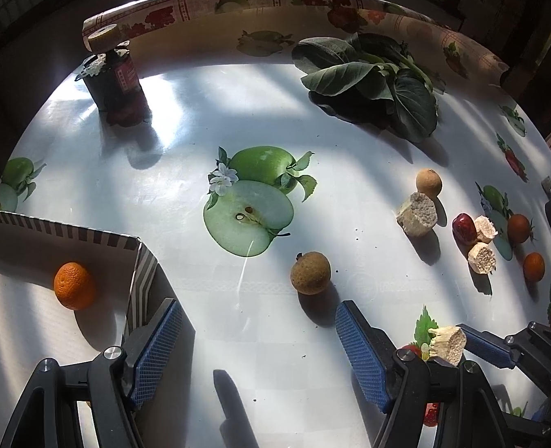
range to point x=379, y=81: 20 cm.
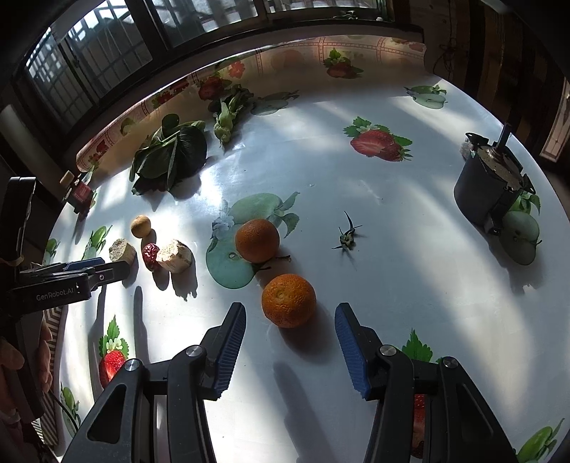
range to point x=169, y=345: 15 cm.
